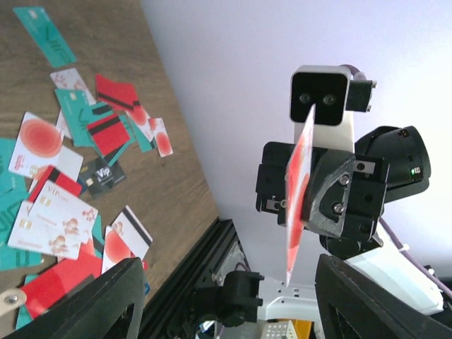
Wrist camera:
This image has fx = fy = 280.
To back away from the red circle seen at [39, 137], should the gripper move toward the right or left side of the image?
right
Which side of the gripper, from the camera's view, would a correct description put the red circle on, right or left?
left
